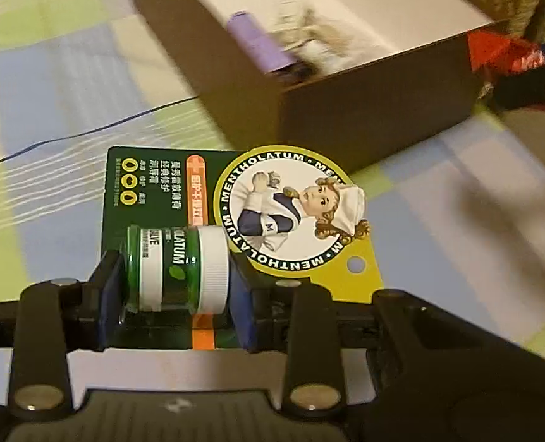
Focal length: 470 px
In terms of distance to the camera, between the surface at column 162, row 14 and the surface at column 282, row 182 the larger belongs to the surface at column 162, row 14.
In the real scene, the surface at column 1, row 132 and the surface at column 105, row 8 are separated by 232 millimeters, point to point.
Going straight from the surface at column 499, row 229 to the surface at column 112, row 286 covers 355 millimeters.
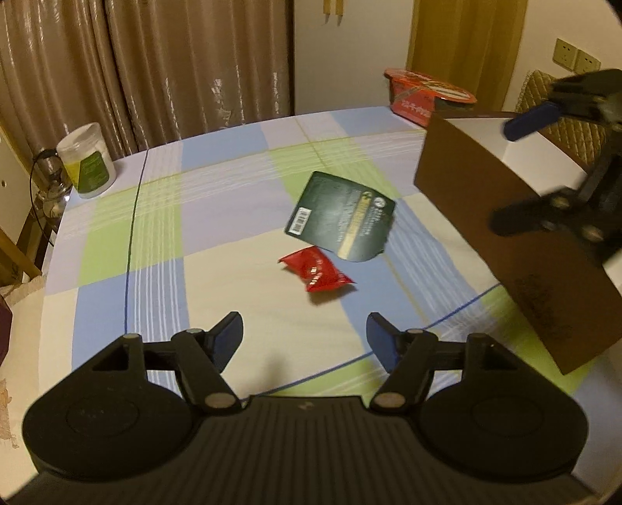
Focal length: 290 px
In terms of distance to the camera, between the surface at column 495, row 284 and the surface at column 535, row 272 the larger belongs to the surface at column 495, row 284.
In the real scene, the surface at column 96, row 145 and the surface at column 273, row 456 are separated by 492 millimeters, point to point.
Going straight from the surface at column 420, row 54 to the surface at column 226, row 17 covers 919 millimeters.
